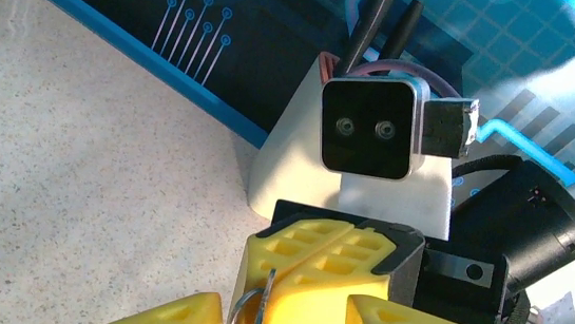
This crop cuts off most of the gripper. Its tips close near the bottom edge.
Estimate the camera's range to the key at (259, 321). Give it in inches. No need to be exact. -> 4in
